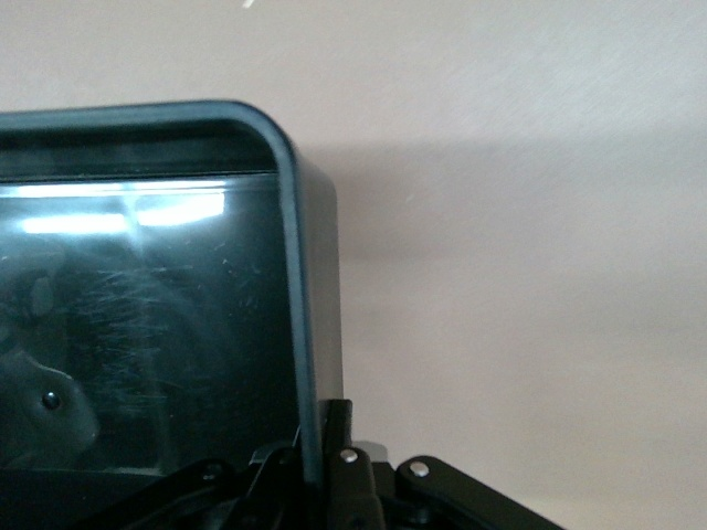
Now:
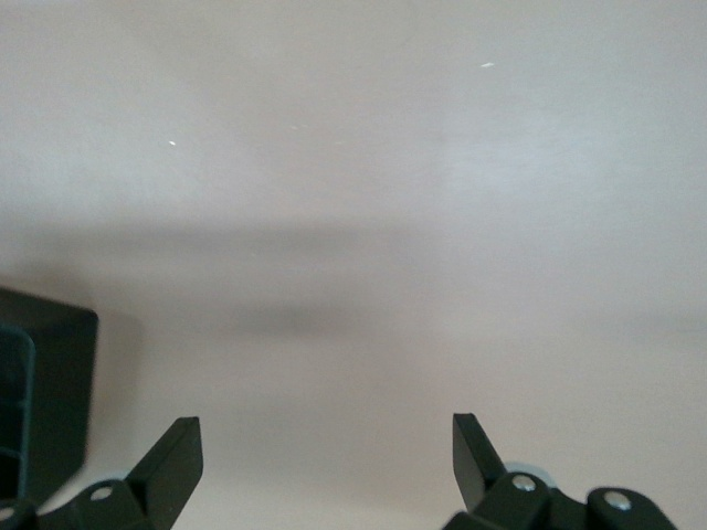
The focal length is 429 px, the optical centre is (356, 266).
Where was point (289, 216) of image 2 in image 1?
[487, 124]
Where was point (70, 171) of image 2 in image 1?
[63, 80]
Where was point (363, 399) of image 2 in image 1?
[607, 421]
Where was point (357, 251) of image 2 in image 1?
[613, 176]
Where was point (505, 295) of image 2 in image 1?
out of view
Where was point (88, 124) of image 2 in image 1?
out of view
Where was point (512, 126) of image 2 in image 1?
out of view
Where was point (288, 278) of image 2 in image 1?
[483, 237]
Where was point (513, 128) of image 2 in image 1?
out of view
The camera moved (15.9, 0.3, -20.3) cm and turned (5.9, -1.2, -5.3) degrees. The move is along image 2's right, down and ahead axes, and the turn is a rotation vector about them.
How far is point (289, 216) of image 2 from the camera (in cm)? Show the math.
Same point in image 1: (487, 124)
Lens distortion: small
Corrected for the turn = (487, 124) rotated by (-5.9, 1.2, 5.3) degrees = (504, 183)
Parallax in x = 504 - 289 = 215 px
Pixels from centre = 504 - 356 = 148 px
Depth = (focal length × move right - pixels from centre × move ahead) / parallax = (429 × 15.9 - 148 × (-20.3)) / 215 = (6821.1 - (-3004.4)) / 215 = 9825.5 / 215 = 45.7 cm
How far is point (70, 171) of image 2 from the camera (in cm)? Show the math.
Same point in image 1: (63, 80)
Lens distortion: small
Corrected for the turn = (63, 80) rotated by (-5.9, 1.2, 5.3) degrees = (103, 108)
Parallax in y = 108 - 171 = -63 px
Pixels from centre = 108 - 266 = -158 px
Depth = (focal length × move down - pixels from centre × move ahead) / parallax = (429 × 0.3 - (-158) × (-20.3)) / (-63) = (128.7 - 3207.4) / (-63) = -3078.7 / (-63) = 48.9 cm
